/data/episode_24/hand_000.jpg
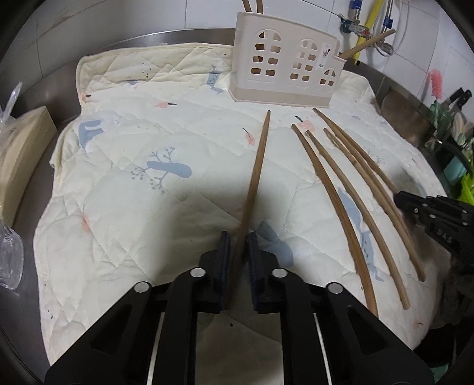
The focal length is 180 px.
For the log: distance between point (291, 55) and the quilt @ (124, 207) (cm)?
Approximately 27.7 cm.

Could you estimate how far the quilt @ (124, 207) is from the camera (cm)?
I'd estimate 13.1 cm.

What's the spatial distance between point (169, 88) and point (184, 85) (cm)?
~2.9 cm

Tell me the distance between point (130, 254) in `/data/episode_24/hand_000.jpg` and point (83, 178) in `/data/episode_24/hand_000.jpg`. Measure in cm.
Estimated: 10.9 cm.

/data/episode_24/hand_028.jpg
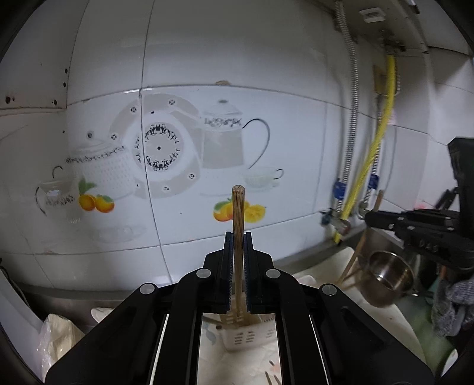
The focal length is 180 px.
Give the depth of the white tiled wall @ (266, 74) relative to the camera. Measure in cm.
The depth is 24.7 cm.

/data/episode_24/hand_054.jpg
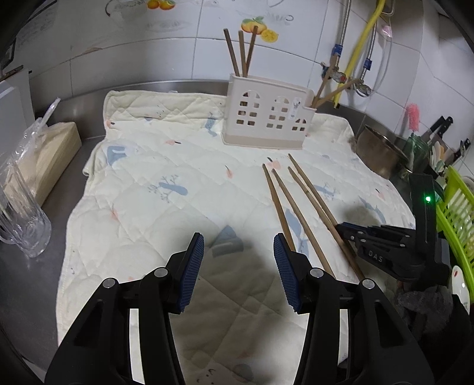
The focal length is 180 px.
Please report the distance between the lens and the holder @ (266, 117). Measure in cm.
33.8 cm.

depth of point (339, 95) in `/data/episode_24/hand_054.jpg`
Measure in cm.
Estimated at 47.7 cm.

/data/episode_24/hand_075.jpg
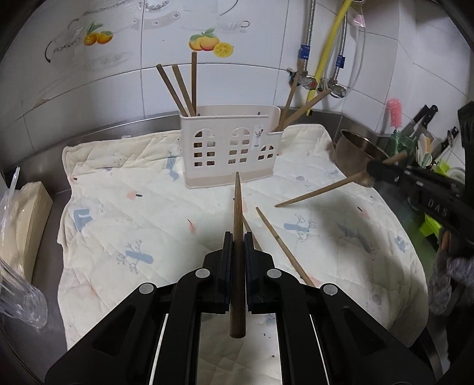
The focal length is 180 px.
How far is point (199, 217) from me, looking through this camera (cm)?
29.3 cm, roughly.

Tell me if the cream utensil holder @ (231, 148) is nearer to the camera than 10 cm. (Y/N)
N

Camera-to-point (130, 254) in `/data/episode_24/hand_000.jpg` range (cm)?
Its depth is about 10.9 cm.

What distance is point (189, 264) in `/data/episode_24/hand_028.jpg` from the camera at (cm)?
Approximately 32.5 cm.

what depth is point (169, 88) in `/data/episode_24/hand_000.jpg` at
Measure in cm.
Maybe 25.9 cm.

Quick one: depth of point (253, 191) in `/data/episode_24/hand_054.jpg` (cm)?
Roughly 27.7 cm from the viewpoint.

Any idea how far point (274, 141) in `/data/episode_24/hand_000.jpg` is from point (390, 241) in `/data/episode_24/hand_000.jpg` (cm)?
About 17.1 cm.

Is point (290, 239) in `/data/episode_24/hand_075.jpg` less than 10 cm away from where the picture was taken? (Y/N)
N

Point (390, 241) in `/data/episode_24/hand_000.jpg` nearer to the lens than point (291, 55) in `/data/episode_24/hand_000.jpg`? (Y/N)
Y

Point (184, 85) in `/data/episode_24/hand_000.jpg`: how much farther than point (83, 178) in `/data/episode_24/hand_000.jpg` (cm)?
Estimated 13.0 cm.

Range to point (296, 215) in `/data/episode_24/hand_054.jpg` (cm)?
25.1 cm, roughly.

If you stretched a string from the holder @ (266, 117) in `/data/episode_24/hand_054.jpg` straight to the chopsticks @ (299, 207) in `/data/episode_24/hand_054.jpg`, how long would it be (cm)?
About 18.8 cm.

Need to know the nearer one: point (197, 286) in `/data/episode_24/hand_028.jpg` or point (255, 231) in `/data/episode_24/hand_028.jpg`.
I'd say point (197, 286) in `/data/episode_24/hand_028.jpg`.

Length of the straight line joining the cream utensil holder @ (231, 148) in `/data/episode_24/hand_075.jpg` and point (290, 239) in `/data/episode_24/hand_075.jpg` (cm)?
Around 18.3 cm, point to point.

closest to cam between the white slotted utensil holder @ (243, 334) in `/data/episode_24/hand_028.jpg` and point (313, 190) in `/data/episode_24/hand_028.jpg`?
The white slotted utensil holder @ (243, 334) in `/data/episode_24/hand_028.jpg` is the nearer one.

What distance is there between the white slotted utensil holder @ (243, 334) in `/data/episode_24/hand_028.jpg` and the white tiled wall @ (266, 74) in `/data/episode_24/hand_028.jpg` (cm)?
Approximately 43.0 cm.

